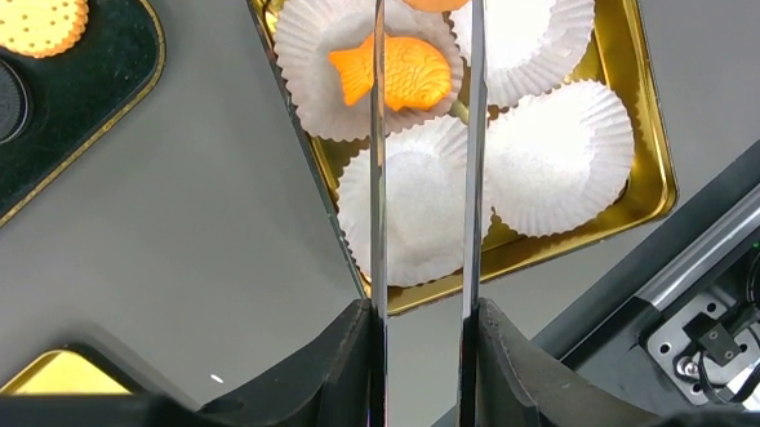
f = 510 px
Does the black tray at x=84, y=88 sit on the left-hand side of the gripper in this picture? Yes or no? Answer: yes
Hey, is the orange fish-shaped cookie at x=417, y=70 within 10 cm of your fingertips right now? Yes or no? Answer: no
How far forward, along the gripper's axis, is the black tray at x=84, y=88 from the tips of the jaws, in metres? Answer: 0.140 m
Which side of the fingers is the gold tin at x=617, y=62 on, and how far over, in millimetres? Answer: 102 mm to the right
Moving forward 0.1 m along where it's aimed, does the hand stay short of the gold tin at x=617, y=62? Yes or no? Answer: yes
